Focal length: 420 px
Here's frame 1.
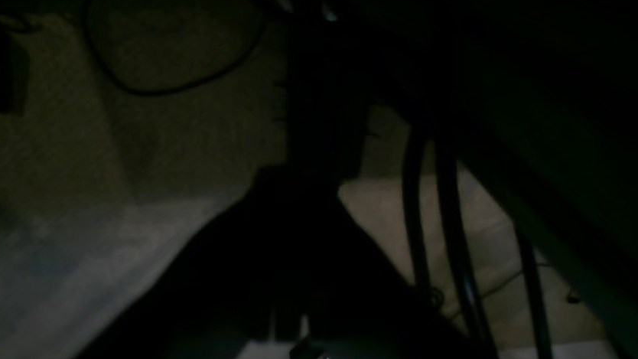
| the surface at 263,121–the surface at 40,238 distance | 19 inches |
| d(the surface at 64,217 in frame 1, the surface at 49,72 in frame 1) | 10 inches |
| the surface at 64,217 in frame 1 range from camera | 28 inches |
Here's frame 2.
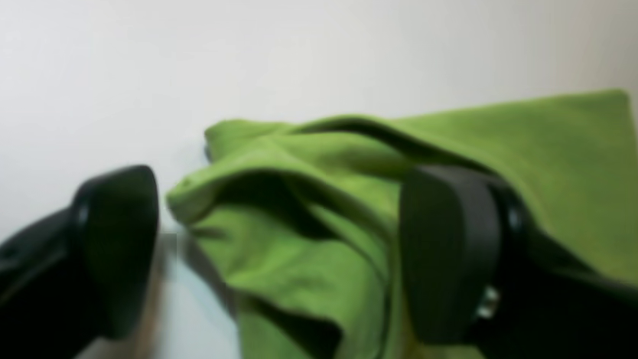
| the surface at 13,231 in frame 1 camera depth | 28 inches |
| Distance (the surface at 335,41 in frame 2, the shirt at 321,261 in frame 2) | 4 inches |
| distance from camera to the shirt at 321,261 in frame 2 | 4 inches |
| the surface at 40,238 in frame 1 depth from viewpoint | 28 inches |
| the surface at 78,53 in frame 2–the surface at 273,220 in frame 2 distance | 3 inches |
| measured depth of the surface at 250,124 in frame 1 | 26 inches |
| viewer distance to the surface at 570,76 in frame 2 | 10 inches |
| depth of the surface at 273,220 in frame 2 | 5 inches |
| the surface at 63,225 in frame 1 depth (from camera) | 28 inches |
